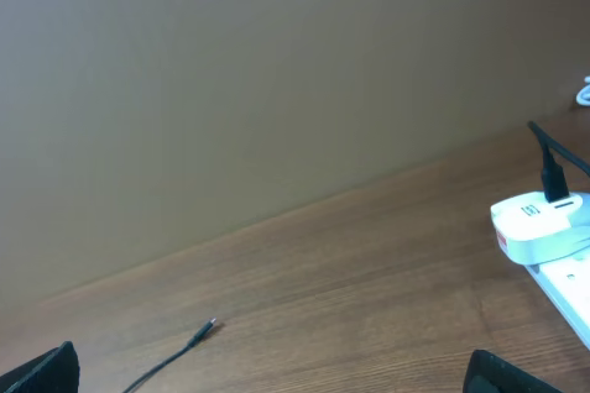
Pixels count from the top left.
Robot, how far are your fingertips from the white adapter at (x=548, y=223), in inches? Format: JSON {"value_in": 10.9}
